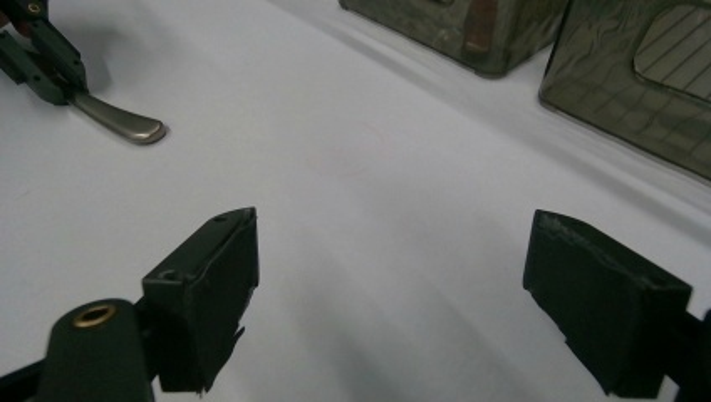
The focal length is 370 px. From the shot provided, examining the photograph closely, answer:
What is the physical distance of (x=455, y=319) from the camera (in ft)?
0.406

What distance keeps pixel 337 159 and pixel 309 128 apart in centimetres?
3.0

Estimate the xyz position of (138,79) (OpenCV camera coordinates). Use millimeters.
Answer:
(-145, -81, 242)

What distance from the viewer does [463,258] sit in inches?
5.41

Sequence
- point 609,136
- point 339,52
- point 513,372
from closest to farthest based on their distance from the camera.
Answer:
1. point 513,372
2. point 609,136
3. point 339,52

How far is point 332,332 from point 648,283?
91 mm

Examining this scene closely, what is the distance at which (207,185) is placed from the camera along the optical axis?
0.576 feet

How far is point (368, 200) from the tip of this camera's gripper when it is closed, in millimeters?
48

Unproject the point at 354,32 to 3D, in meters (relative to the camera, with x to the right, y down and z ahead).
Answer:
(0.000, -0.117, 0.253)

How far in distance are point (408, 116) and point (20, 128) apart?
0.234 metres

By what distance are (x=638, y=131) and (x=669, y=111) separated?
0.015 meters

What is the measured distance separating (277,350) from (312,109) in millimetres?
130

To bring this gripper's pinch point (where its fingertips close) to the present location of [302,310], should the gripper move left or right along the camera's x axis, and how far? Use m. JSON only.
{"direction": "left", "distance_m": 0.028}

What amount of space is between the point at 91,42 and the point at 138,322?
319 mm

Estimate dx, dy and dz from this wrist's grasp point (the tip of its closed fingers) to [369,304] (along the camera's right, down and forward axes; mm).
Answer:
(-4, 30, 18)

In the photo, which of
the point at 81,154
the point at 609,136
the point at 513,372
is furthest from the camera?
the point at 81,154

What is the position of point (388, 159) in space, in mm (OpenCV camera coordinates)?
(16, -19, 174)

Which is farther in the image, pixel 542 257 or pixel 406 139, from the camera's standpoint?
pixel 406 139

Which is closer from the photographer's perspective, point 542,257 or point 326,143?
point 542,257

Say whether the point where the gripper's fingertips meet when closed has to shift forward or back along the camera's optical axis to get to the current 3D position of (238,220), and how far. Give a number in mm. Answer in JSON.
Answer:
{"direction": "back", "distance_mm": 28}

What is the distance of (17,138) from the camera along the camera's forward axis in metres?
0.215

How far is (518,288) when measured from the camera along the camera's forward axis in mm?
128

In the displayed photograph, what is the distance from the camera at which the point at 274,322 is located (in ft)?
0.425

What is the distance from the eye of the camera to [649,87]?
14.5cm

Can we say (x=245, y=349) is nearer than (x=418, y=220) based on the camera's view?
Yes

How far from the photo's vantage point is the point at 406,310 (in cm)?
12.7

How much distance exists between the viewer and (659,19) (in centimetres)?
13.2
